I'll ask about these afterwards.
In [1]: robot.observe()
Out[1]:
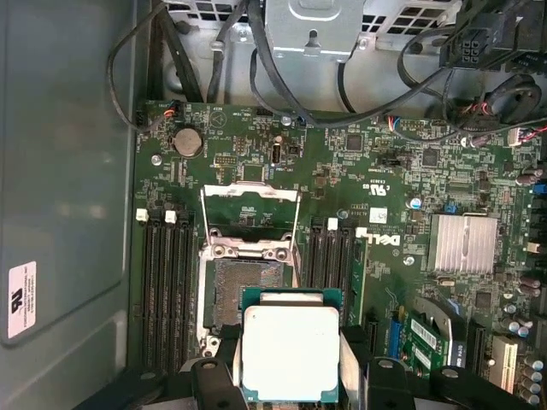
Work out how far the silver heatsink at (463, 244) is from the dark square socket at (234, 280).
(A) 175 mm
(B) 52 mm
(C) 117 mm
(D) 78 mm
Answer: (A)
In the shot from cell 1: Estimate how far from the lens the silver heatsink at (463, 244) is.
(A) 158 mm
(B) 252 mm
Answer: (B)
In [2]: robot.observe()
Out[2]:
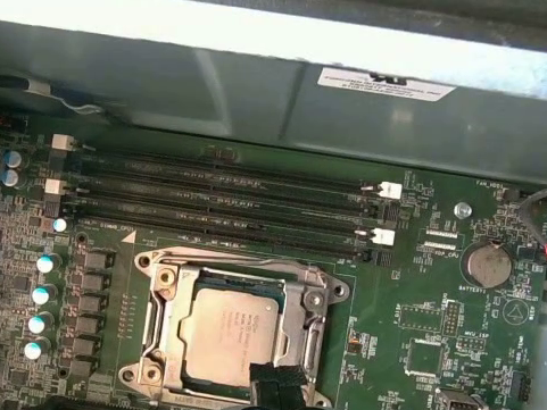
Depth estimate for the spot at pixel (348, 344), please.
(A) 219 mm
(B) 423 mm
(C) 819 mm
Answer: (A)
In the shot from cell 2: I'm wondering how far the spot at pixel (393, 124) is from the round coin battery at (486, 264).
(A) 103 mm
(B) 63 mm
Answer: (A)
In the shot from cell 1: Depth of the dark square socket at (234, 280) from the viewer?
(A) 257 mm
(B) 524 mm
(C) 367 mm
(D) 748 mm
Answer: (A)
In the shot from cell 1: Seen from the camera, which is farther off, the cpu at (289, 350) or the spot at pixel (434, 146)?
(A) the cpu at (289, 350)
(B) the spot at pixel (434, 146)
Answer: (B)
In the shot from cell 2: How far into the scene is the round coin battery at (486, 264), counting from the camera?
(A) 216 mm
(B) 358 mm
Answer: (A)
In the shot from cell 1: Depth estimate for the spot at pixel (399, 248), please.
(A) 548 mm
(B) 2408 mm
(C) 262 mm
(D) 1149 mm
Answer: (C)
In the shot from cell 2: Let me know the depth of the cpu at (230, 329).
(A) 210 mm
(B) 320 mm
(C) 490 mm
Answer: (A)
